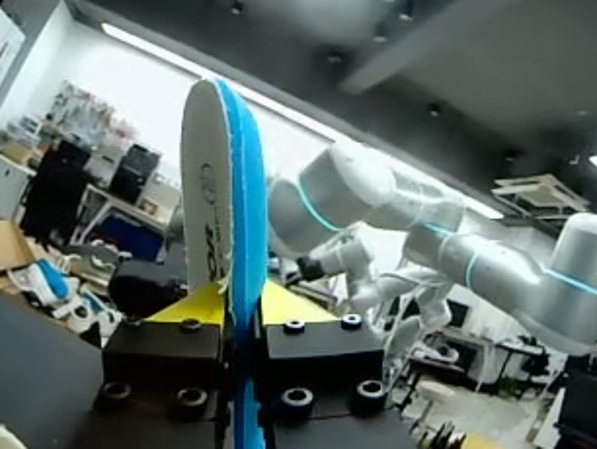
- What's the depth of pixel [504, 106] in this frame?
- Close to 4.13m.
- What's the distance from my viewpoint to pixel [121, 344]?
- Pixel [121, 344] sits about 0.08m away.
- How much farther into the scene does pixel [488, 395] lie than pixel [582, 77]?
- The gap is 1.81m.
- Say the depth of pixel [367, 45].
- It's roughly 3.83m from the lens.
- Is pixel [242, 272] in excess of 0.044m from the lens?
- Yes
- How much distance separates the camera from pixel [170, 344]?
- About 0.08m.
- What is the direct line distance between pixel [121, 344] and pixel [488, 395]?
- Roughly 5.95m in a straight line.
